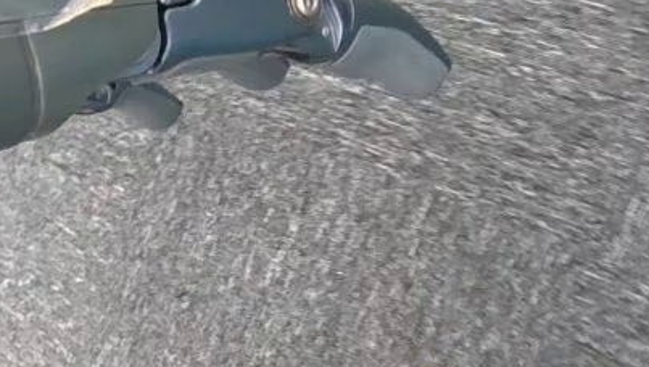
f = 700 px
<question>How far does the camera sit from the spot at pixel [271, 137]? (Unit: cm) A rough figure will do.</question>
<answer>That's 69 cm.</answer>
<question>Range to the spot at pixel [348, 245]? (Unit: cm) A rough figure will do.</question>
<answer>65 cm.</answer>
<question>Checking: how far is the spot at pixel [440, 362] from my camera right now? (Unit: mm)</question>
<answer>That's 607 mm.</answer>
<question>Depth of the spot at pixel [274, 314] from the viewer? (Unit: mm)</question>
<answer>Depth: 670 mm.</answer>
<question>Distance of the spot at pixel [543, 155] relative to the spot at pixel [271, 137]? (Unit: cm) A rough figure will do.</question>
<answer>roughly 25 cm</answer>
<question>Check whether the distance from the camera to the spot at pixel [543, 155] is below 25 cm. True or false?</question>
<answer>False</answer>
